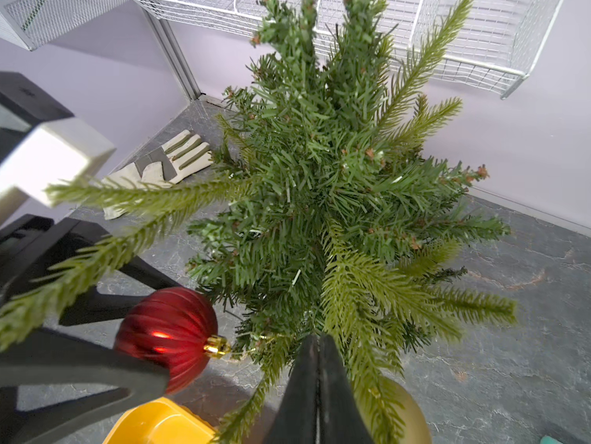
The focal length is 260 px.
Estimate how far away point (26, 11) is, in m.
0.362
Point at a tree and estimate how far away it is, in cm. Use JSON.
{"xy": [342, 226], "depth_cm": 19.5}
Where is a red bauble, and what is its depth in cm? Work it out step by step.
Position in the image: (168, 329)
Endpoints: (141, 301), (201, 371)
Apparent size = √((201 − 141)² + (371 − 301)²) = 92 px
Real size ≈ 5.0 cm
Depth = focal length × real size / apparent size = 260 × 5.0 / 92 = 14.1 cm
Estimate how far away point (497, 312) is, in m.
0.149
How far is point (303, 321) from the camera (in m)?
0.210
